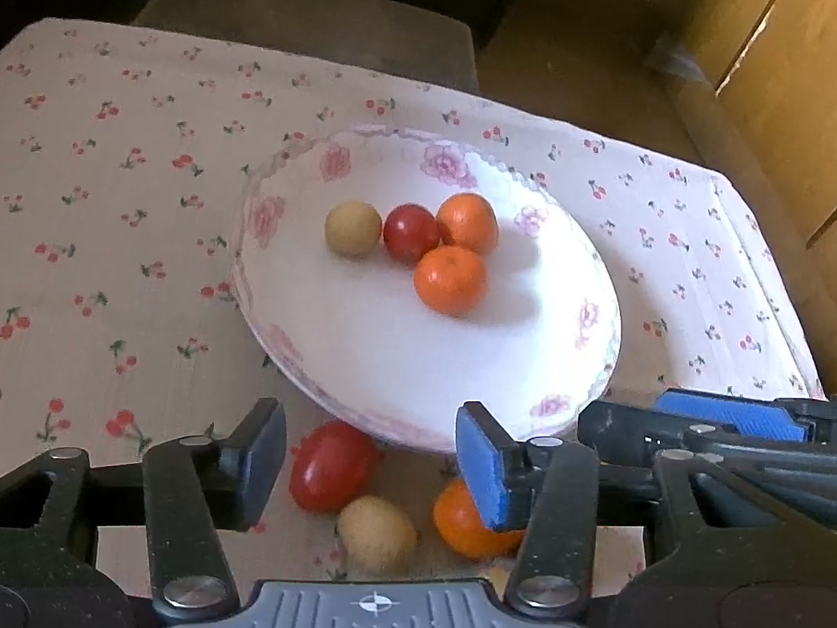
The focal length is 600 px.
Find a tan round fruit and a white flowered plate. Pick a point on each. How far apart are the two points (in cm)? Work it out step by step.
Tan round fruit: pixel (352, 228), depth ≈ 27.7 cm
White flowered plate: pixel (347, 329), depth ≈ 26.2 cm
Gap in the image plane ≈ 4.5 cm
Depth gap = 27.7 - 26.2 = 1.5 cm
Distance = √(gap in the image plane² + depth gap²) = √(4.5² + 1.5²) = 4.7 cm
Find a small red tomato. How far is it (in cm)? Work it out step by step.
Location: (334, 467)
Opposite edges: (311, 511), (352, 426)
Span in the image = √((352 - 311)² + (511 - 426)²) = 94 px
Physical span ≈ 3.4 cm
Distance = focal length · physical span / span in the image = 600 · 3.4 / 94 = 21.7 cm
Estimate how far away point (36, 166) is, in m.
0.275
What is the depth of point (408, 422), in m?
0.230
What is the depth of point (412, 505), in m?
0.224
